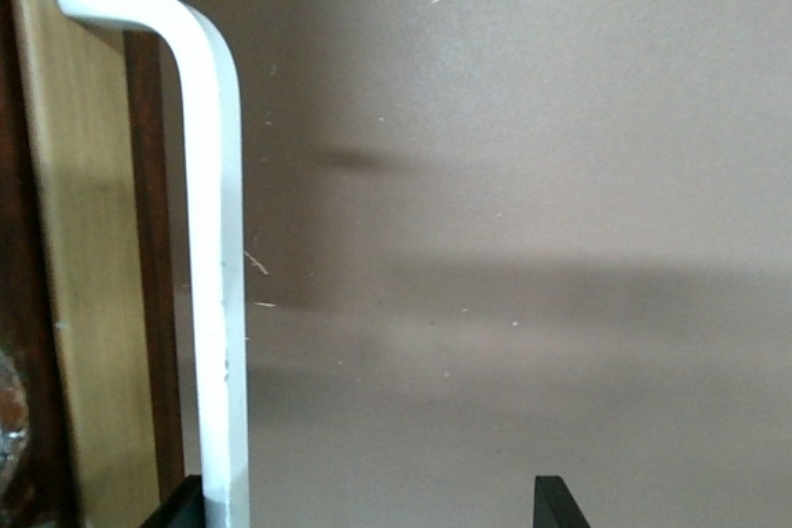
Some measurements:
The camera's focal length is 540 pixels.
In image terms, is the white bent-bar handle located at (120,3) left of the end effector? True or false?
True.

